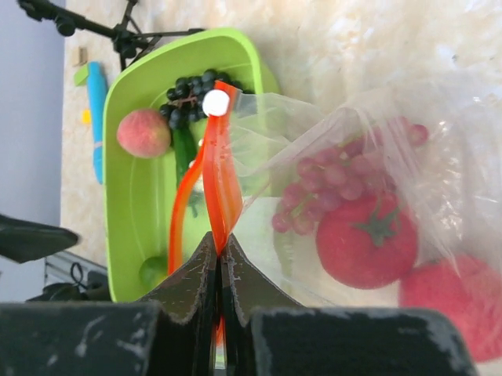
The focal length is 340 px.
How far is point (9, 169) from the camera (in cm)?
72.6
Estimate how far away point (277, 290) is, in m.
0.085
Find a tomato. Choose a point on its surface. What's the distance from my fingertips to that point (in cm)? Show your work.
Where the fingertips would meet: pixel (220, 237), depth: about 14.9 cm
Tomato: pixel (366, 231), depth: about 27.6 cm
Forward = object depth - fingertip depth = 27.6 - 14.9 = 12.7 cm
Right of the fingertips: about 11.6 cm
Down from the fingertips: about 1.3 cm
Straight-line distance = sqrt(forward^2 + right^2 + down^2) = sqrt(12.7^2 + 11.6^2 + 1.3^2) = 17.2 cm
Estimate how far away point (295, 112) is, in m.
0.341
